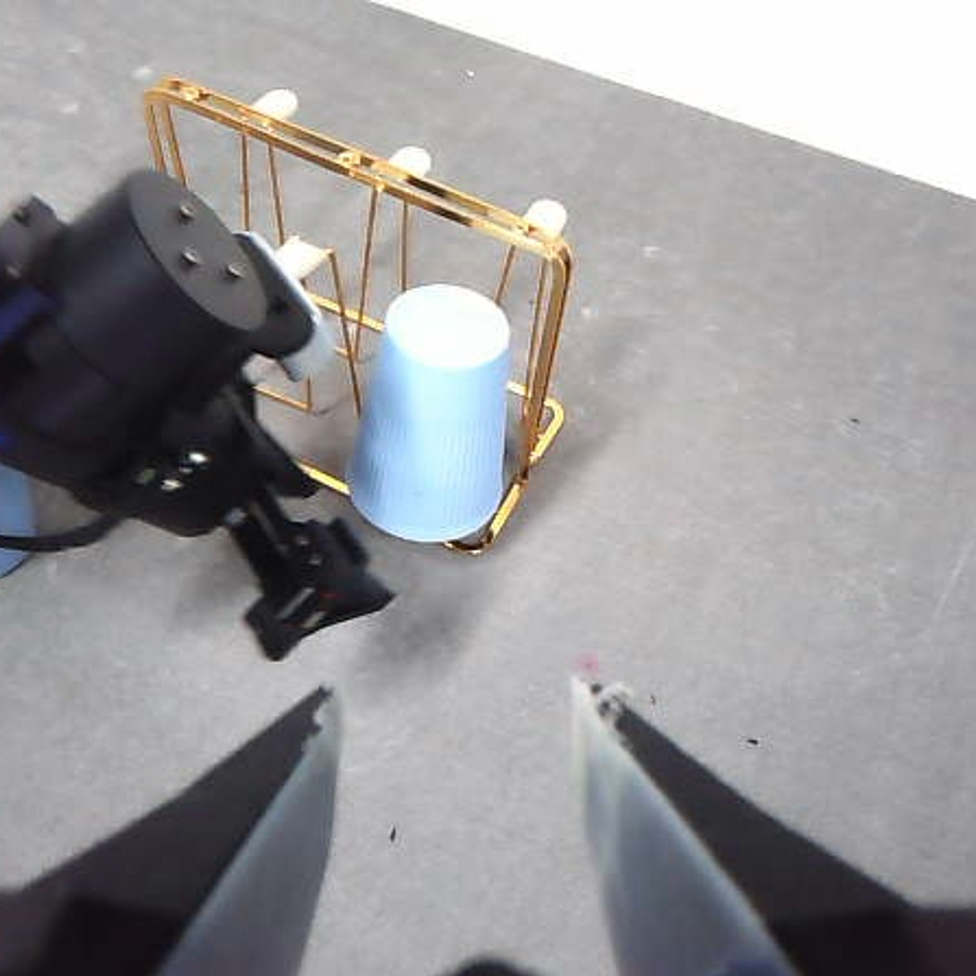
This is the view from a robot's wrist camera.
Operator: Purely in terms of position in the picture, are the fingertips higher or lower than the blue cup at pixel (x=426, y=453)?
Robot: lower
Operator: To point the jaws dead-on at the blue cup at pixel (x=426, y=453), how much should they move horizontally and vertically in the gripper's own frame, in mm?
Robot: 22 mm to the left and 63 mm down
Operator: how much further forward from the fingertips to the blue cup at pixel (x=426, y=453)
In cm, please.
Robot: 31.9 cm
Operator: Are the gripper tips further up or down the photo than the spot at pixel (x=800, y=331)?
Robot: down
